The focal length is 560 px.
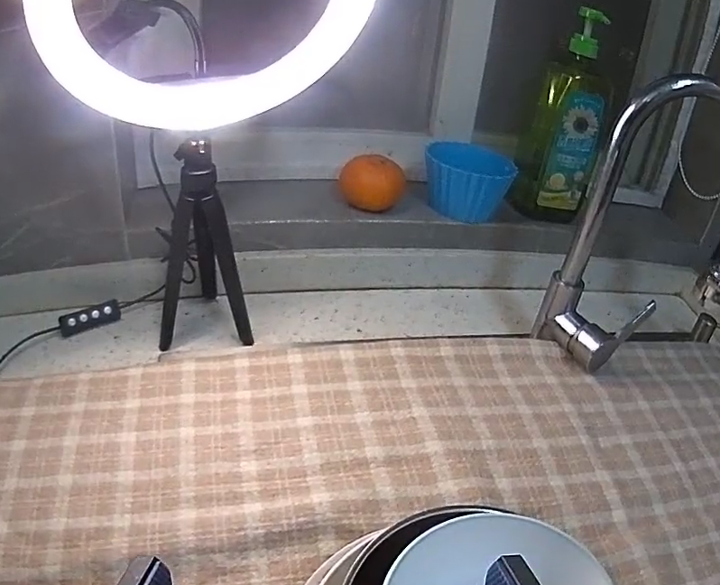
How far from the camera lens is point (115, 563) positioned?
30.2cm

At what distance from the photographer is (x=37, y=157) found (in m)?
0.486

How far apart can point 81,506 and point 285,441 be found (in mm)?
162

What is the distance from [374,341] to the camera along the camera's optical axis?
1.715 ft

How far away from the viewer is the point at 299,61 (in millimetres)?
424

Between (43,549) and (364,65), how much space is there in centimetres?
60.8

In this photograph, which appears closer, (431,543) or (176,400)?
(431,543)

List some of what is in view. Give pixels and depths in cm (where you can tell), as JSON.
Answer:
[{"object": "checked cloth", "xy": [302, 450], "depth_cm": 40.3}, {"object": "tripod", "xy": [205, 251]}, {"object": "soap bottle", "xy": [573, 124], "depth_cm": 60.5}]

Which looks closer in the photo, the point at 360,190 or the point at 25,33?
the point at 25,33

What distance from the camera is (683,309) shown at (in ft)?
2.379

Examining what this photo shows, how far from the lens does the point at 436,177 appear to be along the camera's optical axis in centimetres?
62.4

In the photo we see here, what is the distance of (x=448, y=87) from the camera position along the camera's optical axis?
66.7 cm

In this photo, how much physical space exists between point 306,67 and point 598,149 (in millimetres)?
385

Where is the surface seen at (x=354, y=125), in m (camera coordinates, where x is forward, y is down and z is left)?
(0.684, -0.214, 0.005)

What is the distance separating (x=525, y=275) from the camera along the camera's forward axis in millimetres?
690

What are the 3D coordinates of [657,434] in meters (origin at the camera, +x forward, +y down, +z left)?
(0.467, 0.122, -0.288)

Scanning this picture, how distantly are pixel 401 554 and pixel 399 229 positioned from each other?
44.4cm

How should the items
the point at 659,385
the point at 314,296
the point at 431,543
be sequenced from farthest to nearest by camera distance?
the point at 314,296 > the point at 659,385 > the point at 431,543
